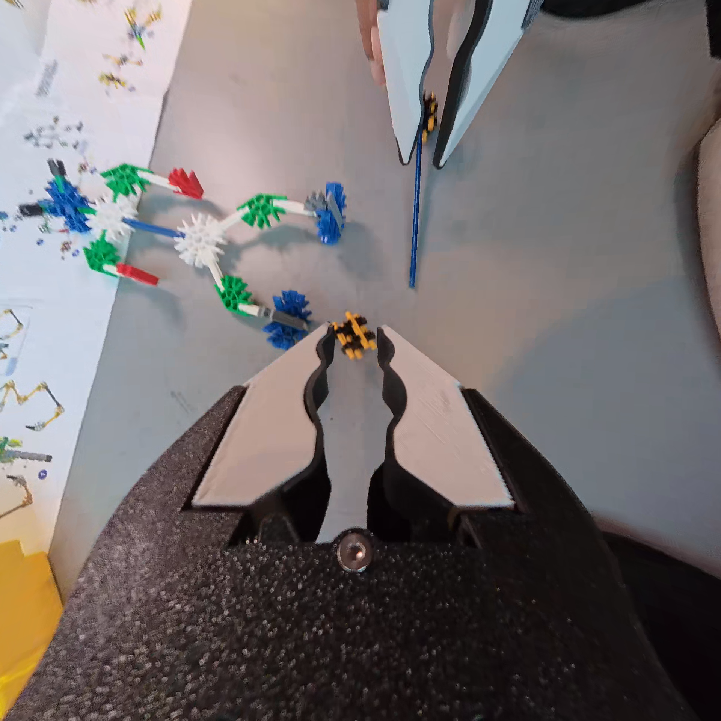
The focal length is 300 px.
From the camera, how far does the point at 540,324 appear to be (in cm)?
18.9

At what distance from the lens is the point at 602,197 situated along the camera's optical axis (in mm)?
199

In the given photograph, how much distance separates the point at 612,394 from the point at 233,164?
31.2cm

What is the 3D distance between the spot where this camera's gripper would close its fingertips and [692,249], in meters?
0.214

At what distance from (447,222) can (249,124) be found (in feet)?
0.600

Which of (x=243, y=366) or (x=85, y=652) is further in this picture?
(x=243, y=366)

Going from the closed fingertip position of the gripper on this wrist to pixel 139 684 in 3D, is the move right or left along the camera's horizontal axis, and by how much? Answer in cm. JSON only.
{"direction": "left", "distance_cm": 2.8}

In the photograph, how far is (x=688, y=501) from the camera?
0.532 ft

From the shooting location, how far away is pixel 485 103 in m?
0.223

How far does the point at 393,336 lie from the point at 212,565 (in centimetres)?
9.4

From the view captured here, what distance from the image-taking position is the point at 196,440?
0.254 feet

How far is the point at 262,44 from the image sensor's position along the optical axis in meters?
0.262

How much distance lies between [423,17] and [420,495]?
197 mm

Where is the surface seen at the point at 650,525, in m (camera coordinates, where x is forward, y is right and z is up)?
(0.162, 0.156, -0.089)

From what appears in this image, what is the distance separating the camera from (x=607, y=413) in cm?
17.5

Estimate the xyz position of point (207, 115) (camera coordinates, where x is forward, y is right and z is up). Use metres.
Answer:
(0.255, -0.129, 0.207)

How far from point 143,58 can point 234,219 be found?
0.215 meters

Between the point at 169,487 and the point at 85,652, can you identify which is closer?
the point at 85,652

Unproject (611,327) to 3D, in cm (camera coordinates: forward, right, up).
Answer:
(18.4, 15.3, 2.0)

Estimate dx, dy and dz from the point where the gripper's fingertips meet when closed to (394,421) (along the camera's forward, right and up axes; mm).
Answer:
(30, 21, -51)

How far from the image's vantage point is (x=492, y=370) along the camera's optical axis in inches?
7.40

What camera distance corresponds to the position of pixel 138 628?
4.3 cm

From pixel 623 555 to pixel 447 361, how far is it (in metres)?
0.129

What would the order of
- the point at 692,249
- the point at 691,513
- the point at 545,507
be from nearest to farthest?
1. the point at 545,507
2. the point at 691,513
3. the point at 692,249

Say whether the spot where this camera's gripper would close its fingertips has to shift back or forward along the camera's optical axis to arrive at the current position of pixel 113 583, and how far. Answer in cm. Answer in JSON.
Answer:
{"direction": "back", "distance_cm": 10.1}

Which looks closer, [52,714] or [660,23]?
[52,714]

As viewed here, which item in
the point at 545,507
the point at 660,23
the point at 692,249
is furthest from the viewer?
the point at 660,23
